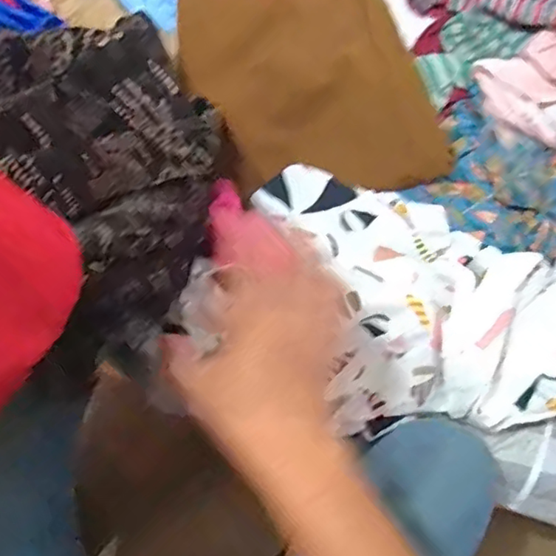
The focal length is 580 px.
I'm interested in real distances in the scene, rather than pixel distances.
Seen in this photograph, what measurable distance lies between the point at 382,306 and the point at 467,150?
0.191 meters

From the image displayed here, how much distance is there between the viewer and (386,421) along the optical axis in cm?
56.8

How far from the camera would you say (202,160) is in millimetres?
603

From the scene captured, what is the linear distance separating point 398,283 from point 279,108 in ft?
0.855

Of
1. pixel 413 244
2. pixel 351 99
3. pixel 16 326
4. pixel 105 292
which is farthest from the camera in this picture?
pixel 351 99

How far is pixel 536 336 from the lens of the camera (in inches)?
22.82

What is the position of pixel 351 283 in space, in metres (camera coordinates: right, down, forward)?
(0.070, 0.007, 0.553)

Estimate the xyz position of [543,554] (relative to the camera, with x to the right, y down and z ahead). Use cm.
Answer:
(41.7, 43.7, 88.8)

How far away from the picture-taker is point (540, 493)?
1.981ft

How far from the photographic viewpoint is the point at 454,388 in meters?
0.563

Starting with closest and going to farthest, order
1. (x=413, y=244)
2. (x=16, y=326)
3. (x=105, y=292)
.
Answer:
(x=16, y=326)
(x=105, y=292)
(x=413, y=244)

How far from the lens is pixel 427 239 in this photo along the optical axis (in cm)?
58.5

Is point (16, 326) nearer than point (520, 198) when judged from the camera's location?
Yes

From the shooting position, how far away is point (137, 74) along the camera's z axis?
0.576 m

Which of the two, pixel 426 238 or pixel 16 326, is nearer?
pixel 16 326

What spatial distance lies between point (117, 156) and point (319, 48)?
26.9 centimetres

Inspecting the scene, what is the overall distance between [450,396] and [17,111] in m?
0.486

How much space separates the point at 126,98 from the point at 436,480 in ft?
1.480

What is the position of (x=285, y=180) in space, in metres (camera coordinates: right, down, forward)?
(0.008, -0.105, 0.636)

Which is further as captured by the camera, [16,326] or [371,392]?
[371,392]

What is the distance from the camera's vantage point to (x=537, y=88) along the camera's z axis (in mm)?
616

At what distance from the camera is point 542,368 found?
22.80 inches

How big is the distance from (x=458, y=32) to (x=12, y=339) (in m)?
0.564
